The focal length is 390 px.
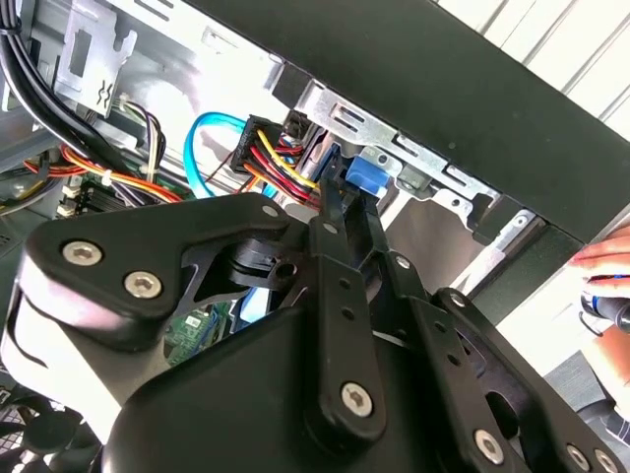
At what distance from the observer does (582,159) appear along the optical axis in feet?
0.430

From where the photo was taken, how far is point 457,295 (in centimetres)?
12.4

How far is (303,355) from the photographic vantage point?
0.255 feet

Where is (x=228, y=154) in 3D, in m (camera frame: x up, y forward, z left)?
(0.065, 0.318, 0.070)

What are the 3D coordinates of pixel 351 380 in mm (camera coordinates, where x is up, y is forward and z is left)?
(-26, 68, -7)

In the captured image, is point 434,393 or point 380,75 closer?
point 434,393

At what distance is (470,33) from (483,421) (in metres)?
0.104

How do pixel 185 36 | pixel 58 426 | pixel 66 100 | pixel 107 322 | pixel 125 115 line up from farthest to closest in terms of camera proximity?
1. pixel 58 426
2. pixel 125 115
3. pixel 66 100
4. pixel 185 36
5. pixel 107 322

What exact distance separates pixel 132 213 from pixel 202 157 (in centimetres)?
24.8

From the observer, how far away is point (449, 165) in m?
0.140

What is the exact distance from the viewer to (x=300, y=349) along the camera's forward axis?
0.260ft

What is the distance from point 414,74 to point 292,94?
40 millimetres

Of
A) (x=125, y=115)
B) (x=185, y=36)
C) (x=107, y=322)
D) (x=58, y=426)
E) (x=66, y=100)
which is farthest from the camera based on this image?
(x=58, y=426)

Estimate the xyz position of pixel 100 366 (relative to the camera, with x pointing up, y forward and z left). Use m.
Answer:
(-0.022, 0.065, 0.036)

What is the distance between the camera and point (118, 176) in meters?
0.222

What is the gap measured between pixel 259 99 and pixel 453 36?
0.664ft

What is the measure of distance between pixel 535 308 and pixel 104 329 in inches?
16.30

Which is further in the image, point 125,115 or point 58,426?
point 58,426

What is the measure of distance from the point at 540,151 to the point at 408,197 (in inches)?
2.00

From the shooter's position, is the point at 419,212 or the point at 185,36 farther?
the point at 419,212

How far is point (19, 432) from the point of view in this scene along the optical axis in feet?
1.089

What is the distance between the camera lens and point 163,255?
0.260ft

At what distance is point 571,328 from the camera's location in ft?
1.299
